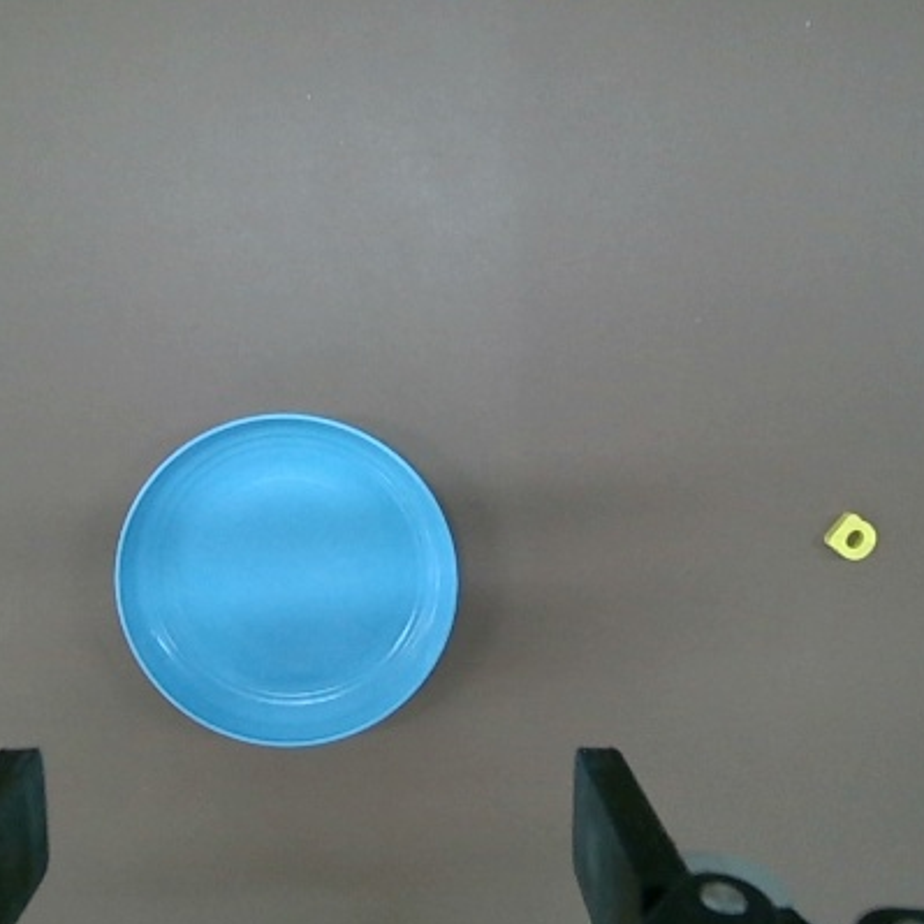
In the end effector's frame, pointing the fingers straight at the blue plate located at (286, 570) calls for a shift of 0.04 m to the left and 0.06 m down.
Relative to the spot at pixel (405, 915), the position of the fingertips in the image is higher.
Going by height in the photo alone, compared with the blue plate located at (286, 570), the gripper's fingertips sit lower.
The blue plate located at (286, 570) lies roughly 0.38 m from the fingertips.
